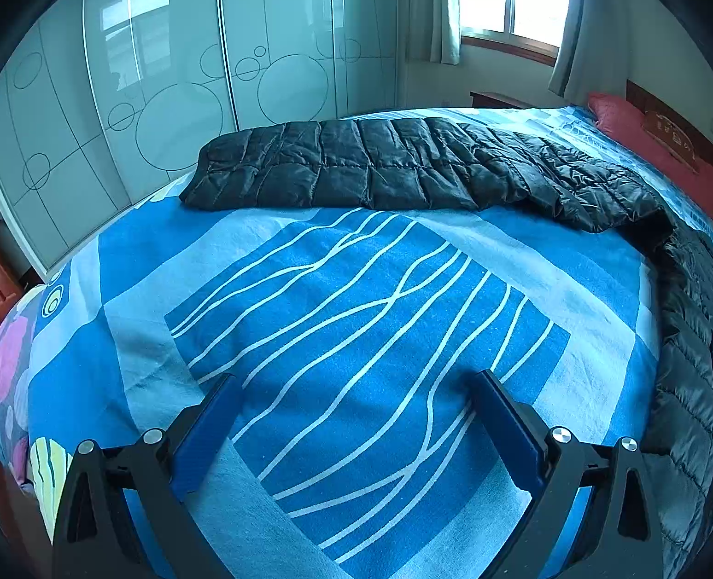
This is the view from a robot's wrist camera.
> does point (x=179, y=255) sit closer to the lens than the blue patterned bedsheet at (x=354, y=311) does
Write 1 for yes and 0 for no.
0
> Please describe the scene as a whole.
The scene is an indoor bedroom in which a large bed fills most of the view, with a dark quilted item spread across it. Glossy panels decorated with circles and lines stand on the left, and a curtained window is visible in the background. Two gripper jaws extend into the foreground.
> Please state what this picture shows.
The picture shows a bedroom viewed from behind a pair of dark gripper jaws, with a bed and a quilted dark garment or cover lying on it.
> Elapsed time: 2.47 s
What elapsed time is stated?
2.47 s
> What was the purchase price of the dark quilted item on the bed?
Its purchase price cannot be determined from the photo.
